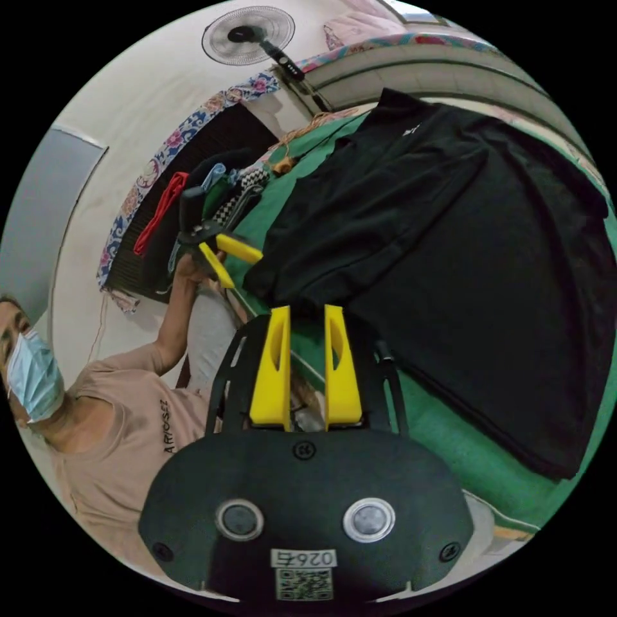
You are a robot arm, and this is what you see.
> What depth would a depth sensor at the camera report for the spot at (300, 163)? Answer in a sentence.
The spot at (300, 163) is at a depth of 0.599 m.
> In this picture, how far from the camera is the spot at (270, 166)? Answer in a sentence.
The z-distance from the camera to the spot at (270, 166) is 0.778 m.
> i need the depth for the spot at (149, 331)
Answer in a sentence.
The spot at (149, 331) lies at roughly 1.286 m from the camera.
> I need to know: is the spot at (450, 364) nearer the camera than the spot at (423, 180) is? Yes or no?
yes
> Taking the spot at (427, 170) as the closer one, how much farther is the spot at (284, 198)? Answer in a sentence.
Subtracting the depth of the spot at (427, 170) from that of the spot at (284, 198) gives 0.309 m.
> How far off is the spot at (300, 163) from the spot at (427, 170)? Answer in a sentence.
The real-world distance between the spot at (427, 170) and the spot at (300, 163) is approximately 0.562 m.
